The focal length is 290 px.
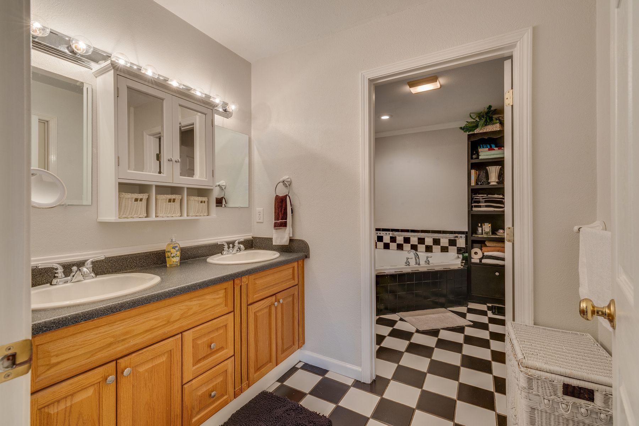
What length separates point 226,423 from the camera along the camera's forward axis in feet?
5.05

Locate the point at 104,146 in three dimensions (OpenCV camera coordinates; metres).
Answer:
(-1.10, -0.34, 1.50)

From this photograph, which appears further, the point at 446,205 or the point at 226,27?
the point at 446,205

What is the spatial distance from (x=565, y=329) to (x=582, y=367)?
1.39 ft

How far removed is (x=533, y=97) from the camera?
4.91ft

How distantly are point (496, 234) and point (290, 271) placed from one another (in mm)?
2866

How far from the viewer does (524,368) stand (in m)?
1.15

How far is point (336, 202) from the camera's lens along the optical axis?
2.10 meters

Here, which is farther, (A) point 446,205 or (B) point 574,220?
(A) point 446,205

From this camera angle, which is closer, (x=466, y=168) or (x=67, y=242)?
(x=67, y=242)

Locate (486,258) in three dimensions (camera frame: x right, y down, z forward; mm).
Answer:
(2006, 551, 3492)

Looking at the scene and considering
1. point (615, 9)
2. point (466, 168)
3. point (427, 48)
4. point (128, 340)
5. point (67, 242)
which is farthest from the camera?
point (466, 168)

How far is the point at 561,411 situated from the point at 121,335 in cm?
171

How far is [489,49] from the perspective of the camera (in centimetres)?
161

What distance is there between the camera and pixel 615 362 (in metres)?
0.61

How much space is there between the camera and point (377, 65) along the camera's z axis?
1934 mm

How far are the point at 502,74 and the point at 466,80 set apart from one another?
0.30 m

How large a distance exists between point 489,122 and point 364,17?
2.29 meters

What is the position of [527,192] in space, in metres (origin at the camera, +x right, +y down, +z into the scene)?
(1.08, -0.11, 1.50)

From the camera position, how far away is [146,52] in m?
1.77

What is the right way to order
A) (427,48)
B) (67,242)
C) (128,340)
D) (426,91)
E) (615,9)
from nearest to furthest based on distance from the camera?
1. (615,9)
2. (128,340)
3. (67,242)
4. (427,48)
5. (426,91)

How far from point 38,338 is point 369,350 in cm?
170

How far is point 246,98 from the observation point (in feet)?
8.00
